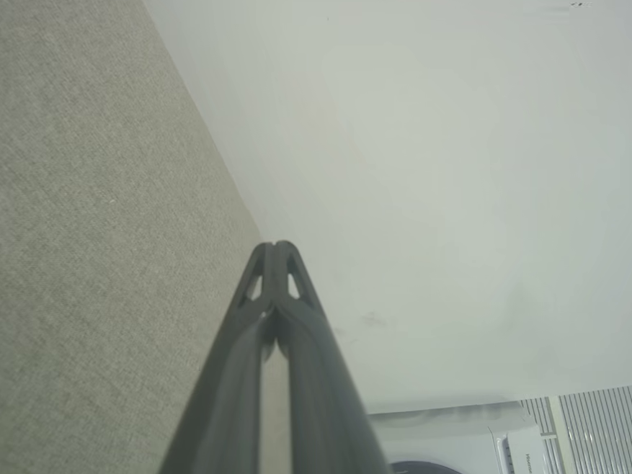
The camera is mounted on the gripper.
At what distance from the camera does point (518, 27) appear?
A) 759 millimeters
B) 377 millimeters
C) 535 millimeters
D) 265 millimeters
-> C
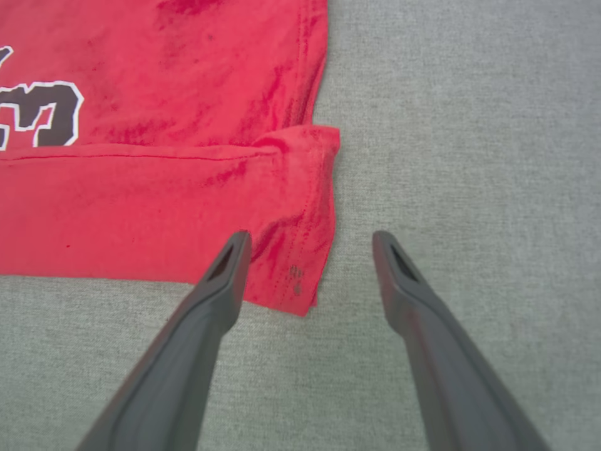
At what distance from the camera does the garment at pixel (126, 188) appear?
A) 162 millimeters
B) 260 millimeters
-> A
